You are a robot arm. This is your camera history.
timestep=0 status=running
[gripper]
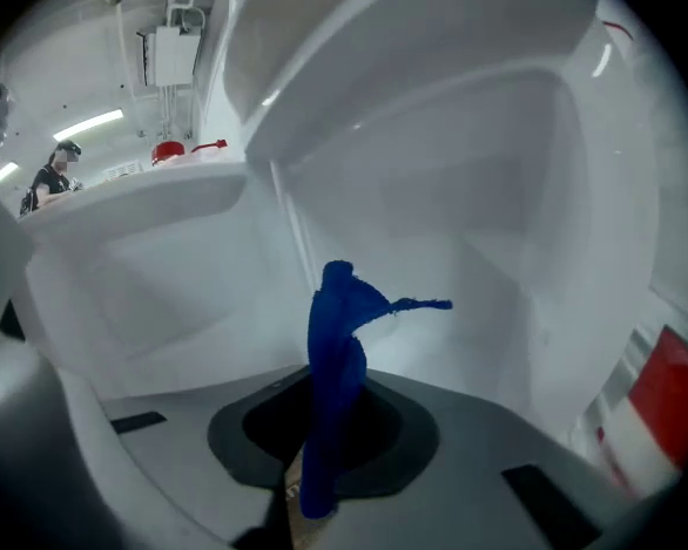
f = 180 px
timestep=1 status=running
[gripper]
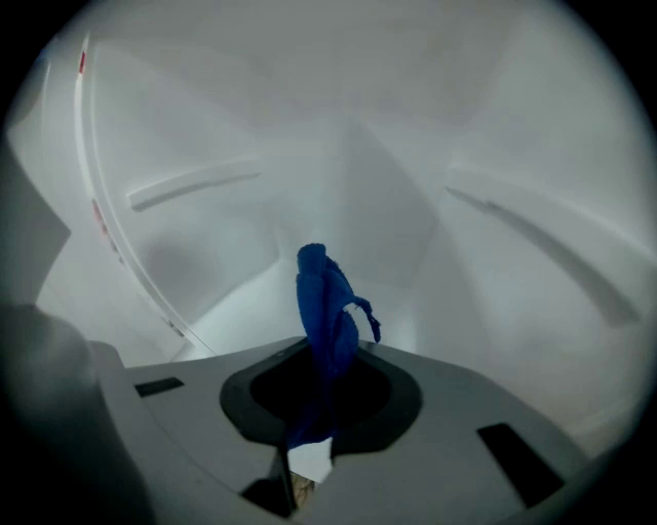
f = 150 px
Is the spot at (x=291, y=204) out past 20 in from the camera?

no

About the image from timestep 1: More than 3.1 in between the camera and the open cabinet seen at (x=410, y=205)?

yes

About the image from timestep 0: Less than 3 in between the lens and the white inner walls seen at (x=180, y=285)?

no

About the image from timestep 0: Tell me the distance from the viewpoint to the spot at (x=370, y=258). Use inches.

around 10.7 in

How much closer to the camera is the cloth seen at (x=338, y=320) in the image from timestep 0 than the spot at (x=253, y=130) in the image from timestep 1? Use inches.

1.6 in

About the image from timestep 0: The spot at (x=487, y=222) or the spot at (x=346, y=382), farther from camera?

the spot at (x=487, y=222)

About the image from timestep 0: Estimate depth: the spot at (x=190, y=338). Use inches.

around 5.2 in

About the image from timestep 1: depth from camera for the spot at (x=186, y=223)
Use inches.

around 4.3 in

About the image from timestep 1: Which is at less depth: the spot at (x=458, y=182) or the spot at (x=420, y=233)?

the spot at (x=458, y=182)

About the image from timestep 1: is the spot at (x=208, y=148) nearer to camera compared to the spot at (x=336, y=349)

no

